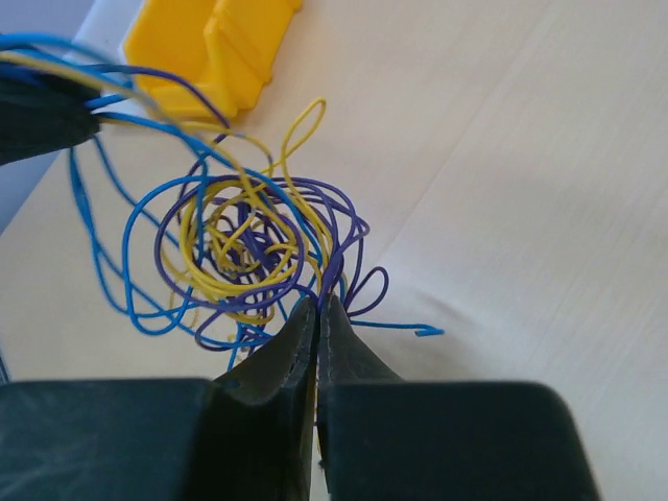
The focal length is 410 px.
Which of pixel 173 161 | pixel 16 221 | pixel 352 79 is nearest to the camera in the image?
pixel 352 79

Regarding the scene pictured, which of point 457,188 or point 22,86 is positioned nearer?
point 22,86

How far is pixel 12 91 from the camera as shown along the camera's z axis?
99mm

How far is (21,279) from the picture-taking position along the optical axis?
478 mm

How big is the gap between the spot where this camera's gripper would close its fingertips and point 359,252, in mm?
125

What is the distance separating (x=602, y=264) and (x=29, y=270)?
562 millimetres

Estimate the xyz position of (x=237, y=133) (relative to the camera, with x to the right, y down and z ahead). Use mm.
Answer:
(-89, -109, 372)

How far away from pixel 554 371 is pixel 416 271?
8.9 centimetres

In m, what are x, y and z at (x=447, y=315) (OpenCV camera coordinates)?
(0.062, 0.035, 0.231)

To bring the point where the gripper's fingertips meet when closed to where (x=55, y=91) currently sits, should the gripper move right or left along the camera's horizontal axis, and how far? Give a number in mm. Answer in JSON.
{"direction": "left", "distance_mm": 68}

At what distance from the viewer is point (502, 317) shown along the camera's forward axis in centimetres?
21.7

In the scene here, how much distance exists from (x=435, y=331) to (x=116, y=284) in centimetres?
30.6

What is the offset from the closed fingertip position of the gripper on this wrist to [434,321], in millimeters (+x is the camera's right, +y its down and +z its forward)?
(61, 20, 84)

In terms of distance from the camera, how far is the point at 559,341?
0.200 m

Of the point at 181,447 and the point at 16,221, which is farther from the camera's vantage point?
the point at 16,221

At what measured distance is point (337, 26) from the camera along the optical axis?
0.369 meters

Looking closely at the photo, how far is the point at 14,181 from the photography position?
0.565 meters

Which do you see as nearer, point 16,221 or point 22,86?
point 22,86

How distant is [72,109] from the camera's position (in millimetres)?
107

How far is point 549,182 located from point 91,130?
22.2 cm

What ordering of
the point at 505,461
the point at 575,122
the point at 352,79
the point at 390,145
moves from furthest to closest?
1. the point at 352,79
2. the point at 390,145
3. the point at 575,122
4. the point at 505,461

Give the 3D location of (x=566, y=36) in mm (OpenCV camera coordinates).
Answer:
(146, -138, 258)

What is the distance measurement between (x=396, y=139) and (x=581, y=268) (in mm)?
148

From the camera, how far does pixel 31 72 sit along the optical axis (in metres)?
0.102

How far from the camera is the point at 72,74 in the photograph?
103mm

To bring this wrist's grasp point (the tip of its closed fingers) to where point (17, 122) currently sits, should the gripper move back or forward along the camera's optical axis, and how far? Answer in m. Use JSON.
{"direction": "back", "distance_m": 0.049}
